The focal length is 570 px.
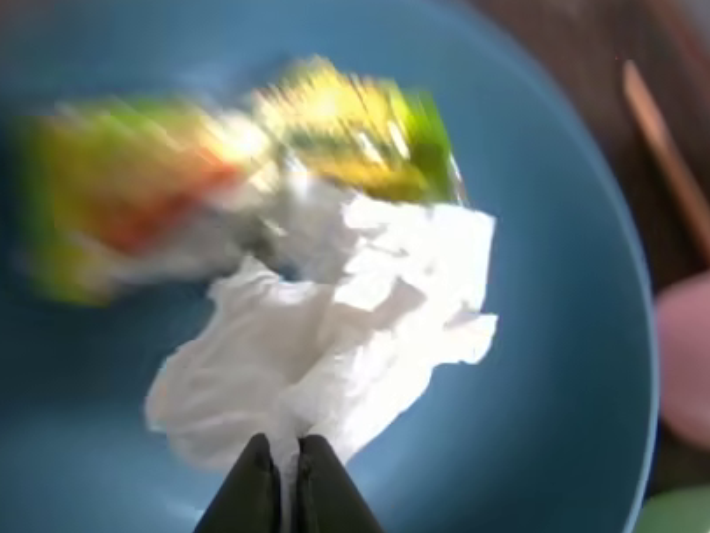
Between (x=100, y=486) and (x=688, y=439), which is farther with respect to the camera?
(x=688, y=439)

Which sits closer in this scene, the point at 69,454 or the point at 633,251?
the point at 69,454

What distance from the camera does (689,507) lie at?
0.590 ft

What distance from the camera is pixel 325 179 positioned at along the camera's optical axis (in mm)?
167

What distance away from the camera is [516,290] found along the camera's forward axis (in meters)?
0.195

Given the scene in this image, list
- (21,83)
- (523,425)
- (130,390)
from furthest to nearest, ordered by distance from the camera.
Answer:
(523,425) → (130,390) → (21,83)

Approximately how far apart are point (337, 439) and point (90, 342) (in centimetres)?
9.6

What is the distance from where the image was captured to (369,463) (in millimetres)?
180

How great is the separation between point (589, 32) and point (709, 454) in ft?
0.571

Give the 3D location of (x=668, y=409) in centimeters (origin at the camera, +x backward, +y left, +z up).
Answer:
(-21.1, -10.8, -5.0)

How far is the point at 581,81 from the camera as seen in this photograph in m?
0.248

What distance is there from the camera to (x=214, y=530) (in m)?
0.061

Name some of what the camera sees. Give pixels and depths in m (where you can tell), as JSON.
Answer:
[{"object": "crumpled white napkin", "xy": [321, 342]}, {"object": "yellow-green wrapper", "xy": [227, 169], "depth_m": 0.160}]

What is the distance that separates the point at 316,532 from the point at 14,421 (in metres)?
0.110

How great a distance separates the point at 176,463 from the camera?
157mm

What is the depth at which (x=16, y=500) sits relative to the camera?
12.5 centimetres

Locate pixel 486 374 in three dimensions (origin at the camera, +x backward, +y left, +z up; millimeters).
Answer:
(-191, -42, -35)

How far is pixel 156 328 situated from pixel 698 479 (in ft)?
0.652
